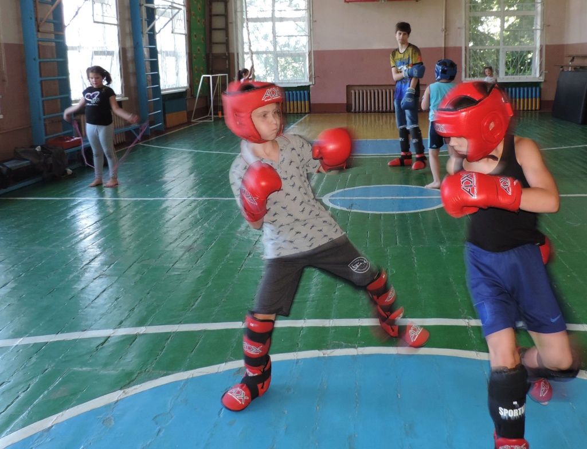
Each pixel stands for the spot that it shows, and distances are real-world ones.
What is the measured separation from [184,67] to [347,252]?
501 inches

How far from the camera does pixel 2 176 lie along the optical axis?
691cm

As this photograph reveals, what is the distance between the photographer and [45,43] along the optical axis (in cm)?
850

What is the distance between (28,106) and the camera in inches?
317

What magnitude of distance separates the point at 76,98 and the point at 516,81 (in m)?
10.5

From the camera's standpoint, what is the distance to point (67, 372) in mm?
2770

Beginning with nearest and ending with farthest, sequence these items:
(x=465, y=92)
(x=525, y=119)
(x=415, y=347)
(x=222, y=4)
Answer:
(x=465, y=92) → (x=415, y=347) → (x=525, y=119) → (x=222, y=4)

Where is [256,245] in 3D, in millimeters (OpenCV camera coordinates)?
(-284, 165, 4688)

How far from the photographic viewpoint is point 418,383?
8.32 feet

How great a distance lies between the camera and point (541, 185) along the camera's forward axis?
1.95 meters

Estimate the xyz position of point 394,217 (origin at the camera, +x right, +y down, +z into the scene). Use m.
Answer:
(0.89, -0.06, 5.36)

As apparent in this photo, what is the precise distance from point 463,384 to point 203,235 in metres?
2.95

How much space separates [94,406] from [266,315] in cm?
79

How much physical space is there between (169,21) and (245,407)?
11.7 metres

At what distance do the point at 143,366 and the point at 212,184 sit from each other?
4.53 m

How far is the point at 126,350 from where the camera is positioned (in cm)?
296

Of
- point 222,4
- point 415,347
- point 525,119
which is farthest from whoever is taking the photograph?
point 222,4

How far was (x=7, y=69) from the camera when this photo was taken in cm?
763

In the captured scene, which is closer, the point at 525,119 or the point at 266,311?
the point at 266,311

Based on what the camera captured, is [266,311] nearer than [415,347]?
Yes

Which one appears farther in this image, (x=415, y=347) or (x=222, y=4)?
(x=222, y=4)

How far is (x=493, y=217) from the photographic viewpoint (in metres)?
2.03

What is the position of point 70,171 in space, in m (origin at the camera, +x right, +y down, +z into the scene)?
(-2.91, -0.69, 8.00)
